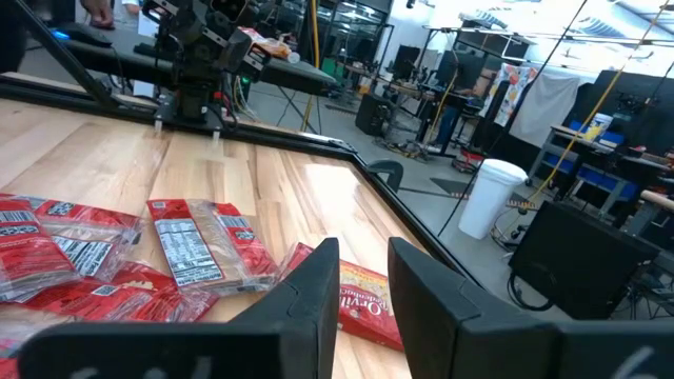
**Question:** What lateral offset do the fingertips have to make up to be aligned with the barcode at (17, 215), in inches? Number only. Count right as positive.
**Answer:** -11.8

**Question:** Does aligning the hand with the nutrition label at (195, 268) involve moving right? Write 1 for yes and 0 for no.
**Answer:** 0

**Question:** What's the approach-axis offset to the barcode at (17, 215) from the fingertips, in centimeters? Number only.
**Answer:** 18.2

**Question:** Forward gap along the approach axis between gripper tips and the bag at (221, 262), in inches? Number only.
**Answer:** 8.0

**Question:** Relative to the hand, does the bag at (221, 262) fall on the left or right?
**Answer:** left

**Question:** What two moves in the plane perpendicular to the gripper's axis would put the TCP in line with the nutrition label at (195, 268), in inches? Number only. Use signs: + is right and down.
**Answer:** (-5.7, 5.0)

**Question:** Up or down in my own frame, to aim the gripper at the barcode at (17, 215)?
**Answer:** down

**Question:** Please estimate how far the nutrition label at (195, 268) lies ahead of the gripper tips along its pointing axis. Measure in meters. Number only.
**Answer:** 0.180

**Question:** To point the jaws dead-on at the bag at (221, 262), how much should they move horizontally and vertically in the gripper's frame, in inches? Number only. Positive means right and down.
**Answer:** (-5.0, 5.3)

